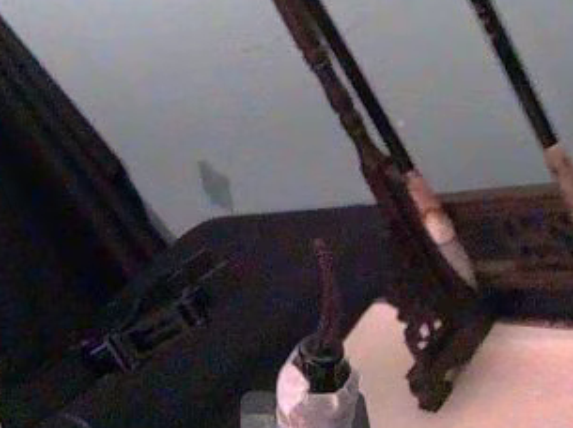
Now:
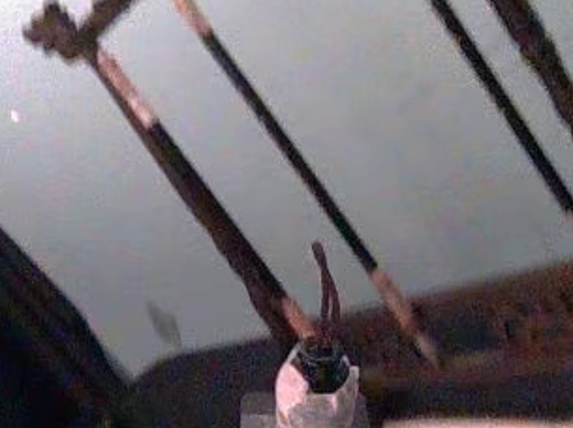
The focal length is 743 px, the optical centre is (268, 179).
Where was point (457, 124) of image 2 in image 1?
out of view
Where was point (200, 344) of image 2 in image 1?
[251, 208]
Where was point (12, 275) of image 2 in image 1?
[49, 117]
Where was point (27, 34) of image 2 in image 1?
out of view
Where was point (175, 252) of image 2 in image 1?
[237, 106]
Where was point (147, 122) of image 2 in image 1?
out of view
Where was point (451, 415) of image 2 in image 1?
out of view
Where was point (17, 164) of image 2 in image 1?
out of view
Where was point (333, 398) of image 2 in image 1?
on the gripper
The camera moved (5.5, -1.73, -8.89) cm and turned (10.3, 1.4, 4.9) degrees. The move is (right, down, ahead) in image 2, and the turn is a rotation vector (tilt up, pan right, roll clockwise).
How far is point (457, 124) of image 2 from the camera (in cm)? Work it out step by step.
Same point in image 1: out of view, so can't triangulate
Estimated depth ≈ 53.2 cm
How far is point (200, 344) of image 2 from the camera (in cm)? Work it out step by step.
Same point in image 1: (251, 208)
Lens distortion: small
Without the rotation = (251, 208) rotated by (-10.3, -1.4, -4.9) degrees = (241, 346)
Shift in x = 241 − 200 = 41 px
Pixels from centre = 241 − 268 = -27 px
Depth = (focal length × move right − pixels from centre × move ahead) ÷ shift = (743 × 5.5 − (-27) × (-8.89)) ÷ 41 = (4086.5 − 240.03) ÷ 41 = 3846.47 ÷ 41 = 93.8 cm
